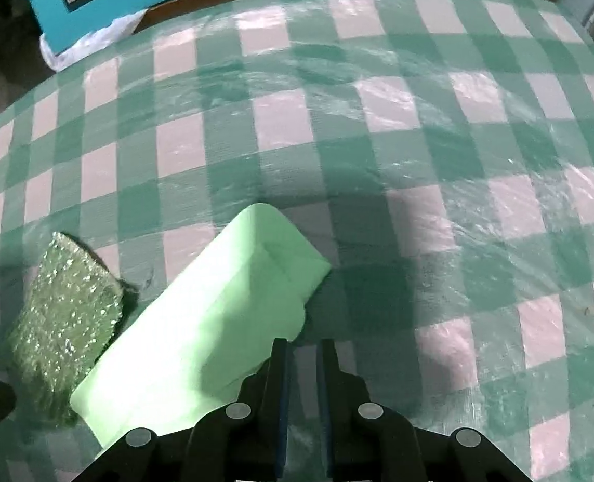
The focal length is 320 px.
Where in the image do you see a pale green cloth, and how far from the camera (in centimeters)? column 205, row 327, 12.9 cm
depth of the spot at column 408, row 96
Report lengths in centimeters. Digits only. 16.9
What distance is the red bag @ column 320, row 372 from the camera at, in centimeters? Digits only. Not found.
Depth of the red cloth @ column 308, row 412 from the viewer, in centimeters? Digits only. Not in this picture.
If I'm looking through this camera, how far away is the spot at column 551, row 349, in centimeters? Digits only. 12.9
